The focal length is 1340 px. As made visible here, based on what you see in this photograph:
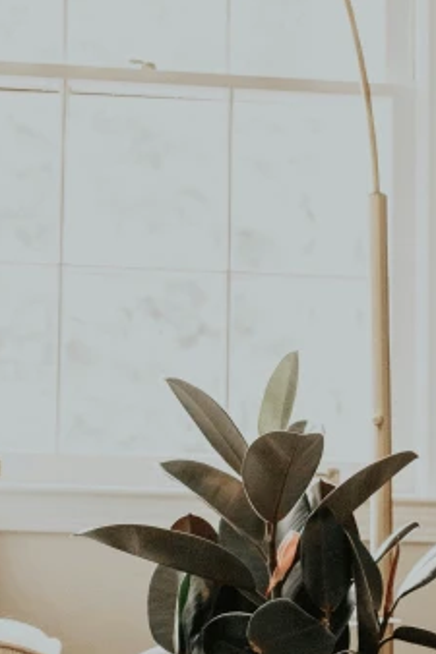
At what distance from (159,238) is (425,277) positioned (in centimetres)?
51

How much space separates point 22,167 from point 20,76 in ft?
0.56

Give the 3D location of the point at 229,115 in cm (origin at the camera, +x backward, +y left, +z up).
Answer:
(-268, -2, 41)

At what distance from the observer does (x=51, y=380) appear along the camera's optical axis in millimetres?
2547

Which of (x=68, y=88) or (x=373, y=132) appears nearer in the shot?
(x=373, y=132)

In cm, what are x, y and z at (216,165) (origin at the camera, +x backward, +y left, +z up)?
(-266, 0, 31)

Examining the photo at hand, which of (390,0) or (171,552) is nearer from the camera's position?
(171,552)

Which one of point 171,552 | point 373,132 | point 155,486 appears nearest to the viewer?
point 171,552

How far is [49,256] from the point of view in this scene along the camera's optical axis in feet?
8.50

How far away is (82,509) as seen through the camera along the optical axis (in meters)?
2.40

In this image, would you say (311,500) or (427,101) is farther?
(427,101)

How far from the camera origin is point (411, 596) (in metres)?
2.39

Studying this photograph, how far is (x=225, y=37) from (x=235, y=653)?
1473 mm

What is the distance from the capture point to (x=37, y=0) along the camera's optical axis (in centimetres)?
270

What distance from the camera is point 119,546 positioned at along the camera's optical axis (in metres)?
1.59

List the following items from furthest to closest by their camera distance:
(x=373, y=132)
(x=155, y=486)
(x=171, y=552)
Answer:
(x=155, y=486) → (x=373, y=132) → (x=171, y=552)

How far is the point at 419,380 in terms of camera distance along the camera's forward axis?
8.41 ft

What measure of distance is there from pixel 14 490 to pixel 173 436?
1.08 ft

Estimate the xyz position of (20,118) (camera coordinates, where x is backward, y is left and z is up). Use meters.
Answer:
(-2.66, 0.38, 0.40)

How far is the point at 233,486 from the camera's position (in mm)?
1652

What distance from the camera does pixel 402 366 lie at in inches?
102

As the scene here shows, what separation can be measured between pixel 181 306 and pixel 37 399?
33 centimetres

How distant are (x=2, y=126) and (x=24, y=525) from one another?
2.57 ft
